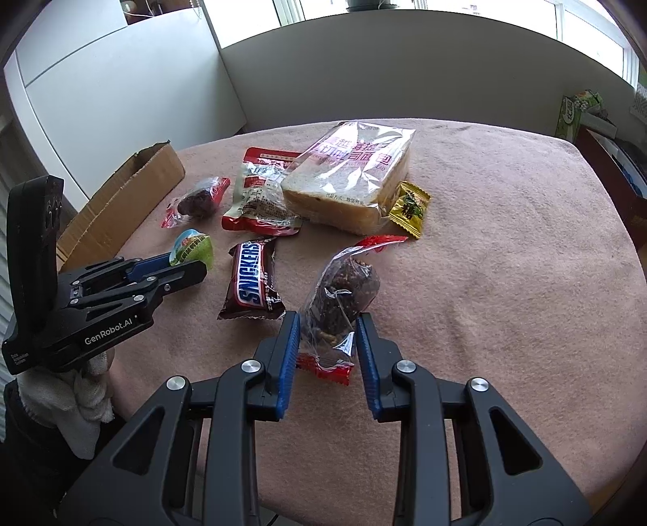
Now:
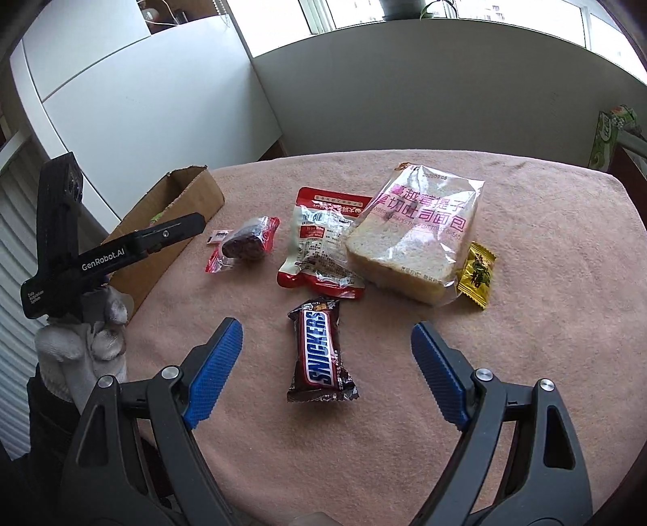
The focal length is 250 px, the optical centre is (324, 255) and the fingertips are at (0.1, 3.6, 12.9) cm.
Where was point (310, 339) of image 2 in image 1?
[243, 264]
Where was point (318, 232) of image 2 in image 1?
[260, 181]
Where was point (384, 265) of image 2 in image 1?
[313, 196]
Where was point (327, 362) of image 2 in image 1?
[256, 281]
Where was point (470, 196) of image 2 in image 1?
[397, 138]
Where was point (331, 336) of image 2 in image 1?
[264, 262]
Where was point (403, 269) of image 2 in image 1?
[329, 197]
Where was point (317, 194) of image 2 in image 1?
[262, 152]
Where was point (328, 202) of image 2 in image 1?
[272, 158]
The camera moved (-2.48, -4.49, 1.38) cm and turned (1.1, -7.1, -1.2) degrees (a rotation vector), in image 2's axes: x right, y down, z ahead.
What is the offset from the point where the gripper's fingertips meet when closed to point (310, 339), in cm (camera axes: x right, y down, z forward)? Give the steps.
Match in image 1: (243, 264)
Lens distortion: small
Without the rotation = (243, 264) rotated by (-1.1, 7.1, 1.2) degrees = (276, 267)
Shift in y = 267 - 339 = -72 px
Pixels from centre = 267 - 255 = 12 px
Depth = (focal length * move down - pixels from centre * move ahead) / shift = (250 * (-4.49) - 12 * 1.38) / (-72) = (-1122.5 - 16.56) / (-72) = -1139.06 / (-72) = 15.8 cm
Right of the camera: about -0.9 cm
Down from the camera: about 5.6 cm
From the fingertips = (right, down, depth) - fingertips = (-0.9, 5.6, 15.8) - (0.1, 3.6, 12.9) = (-1.0, 2.0, 2.9) cm
Between the fingers? no
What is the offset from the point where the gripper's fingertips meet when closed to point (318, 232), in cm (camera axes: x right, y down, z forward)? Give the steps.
Match in image 1: (260, 181)
Lens distortion: too large to triangulate
Depth by eye: about 20.8 cm
Right of the camera = (x - centre x) * depth / focal length = (318 - 324) * 20.8 / 250 = -0.5 cm
Down from the camera = (y - centre y) * depth / focal length = (232 - 255) * 20.8 / 250 = -1.9 cm
From the fingertips = (right, down, depth) - fingertips = (-0.5, -1.9, 20.8) - (0.1, 3.6, 12.9) = (-0.6, -5.5, 7.9) cm
Between the fingers? no
